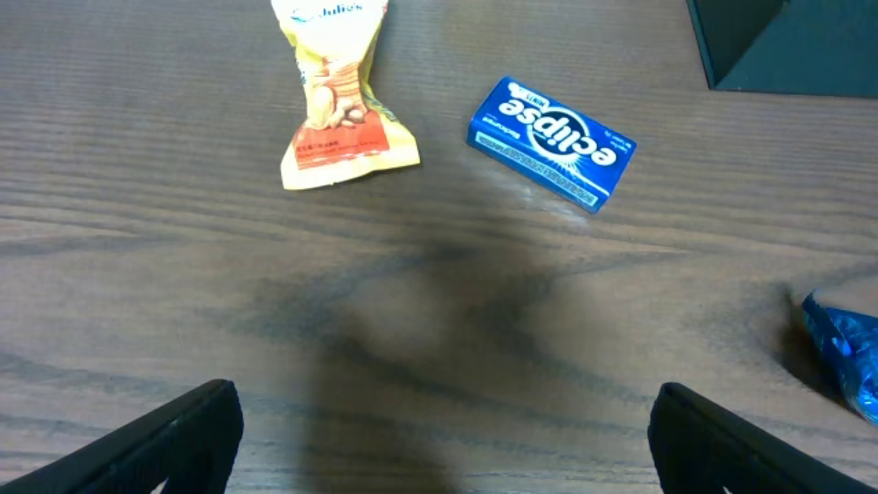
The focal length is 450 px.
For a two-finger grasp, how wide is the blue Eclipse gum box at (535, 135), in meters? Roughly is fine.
0.04 m
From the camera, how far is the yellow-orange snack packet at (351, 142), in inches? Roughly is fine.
8 in
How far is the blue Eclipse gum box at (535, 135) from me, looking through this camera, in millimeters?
216 mm
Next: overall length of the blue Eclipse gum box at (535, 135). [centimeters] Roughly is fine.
8 cm
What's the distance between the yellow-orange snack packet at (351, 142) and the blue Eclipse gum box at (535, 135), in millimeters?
88 mm
